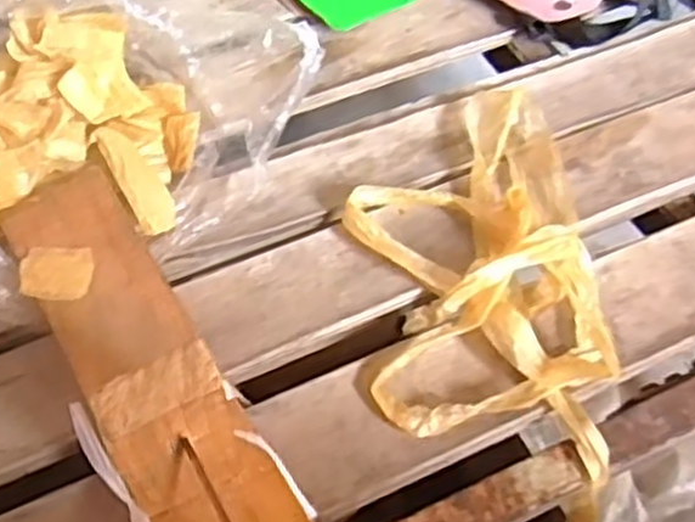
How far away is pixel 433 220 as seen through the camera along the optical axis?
0.472 metres

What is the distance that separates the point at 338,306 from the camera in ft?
1.433

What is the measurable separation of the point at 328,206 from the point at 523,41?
200 mm

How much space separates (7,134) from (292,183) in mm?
158

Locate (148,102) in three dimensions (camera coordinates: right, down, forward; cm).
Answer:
(-11.5, -9.2, 47.0)

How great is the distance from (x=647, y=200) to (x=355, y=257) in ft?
0.562

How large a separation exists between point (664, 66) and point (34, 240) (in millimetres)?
407

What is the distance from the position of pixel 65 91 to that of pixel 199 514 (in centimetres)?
22.6

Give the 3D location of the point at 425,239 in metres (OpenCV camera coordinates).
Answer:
(0.040, -0.013, 0.464)

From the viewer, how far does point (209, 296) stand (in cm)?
43.2

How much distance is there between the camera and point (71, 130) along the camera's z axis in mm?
430

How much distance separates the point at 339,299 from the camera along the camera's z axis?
0.440m

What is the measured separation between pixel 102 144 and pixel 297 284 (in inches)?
5.05

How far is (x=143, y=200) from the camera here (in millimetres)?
429

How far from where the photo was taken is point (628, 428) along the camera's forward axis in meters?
0.428

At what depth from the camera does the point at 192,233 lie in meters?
0.440

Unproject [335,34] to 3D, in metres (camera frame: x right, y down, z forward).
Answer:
(-0.008, -0.147, 0.536)

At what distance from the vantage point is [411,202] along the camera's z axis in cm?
46.9
